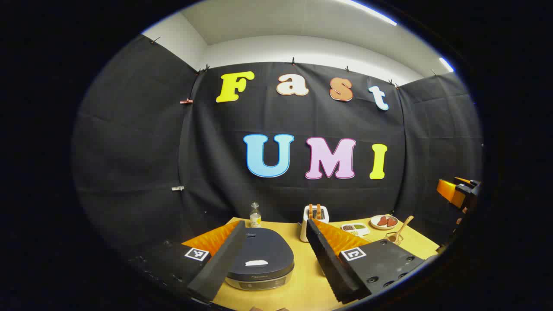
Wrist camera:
camera-to-point 239,73 distance	897mm
point 265,58 range from camera	927mm
which nearer point 323,218 vs point 331,171	Point 323,218
lens-to-point 186,191 distance	821mm
estimated depth of point 195,242	78mm
point 236,122 distance from lens	883mm
